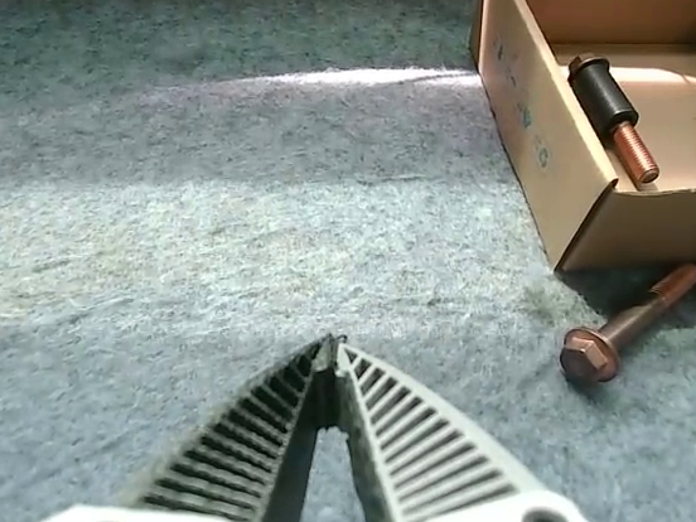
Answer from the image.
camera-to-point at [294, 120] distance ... 26.6 centimeters
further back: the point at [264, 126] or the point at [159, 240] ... the point at [264, 126]
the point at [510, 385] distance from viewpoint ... 19.3 centimeters
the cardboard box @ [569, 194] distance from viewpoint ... 20.5 centimeters
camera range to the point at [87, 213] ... 22.9 centimeters
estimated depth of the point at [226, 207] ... 23.3 centimeters
